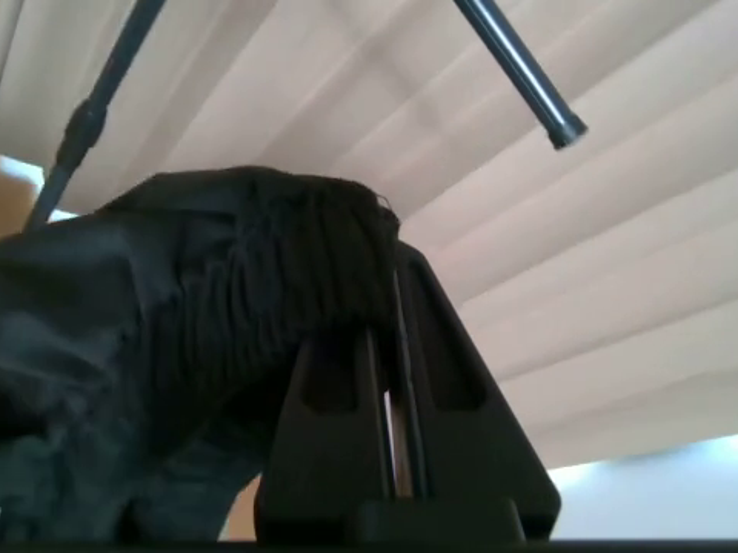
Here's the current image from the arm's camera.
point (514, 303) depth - 94.1 centimetres.
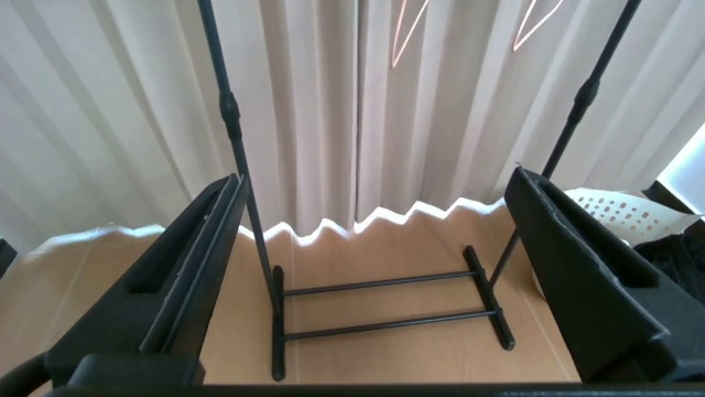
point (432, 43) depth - 105.2 centimetres.
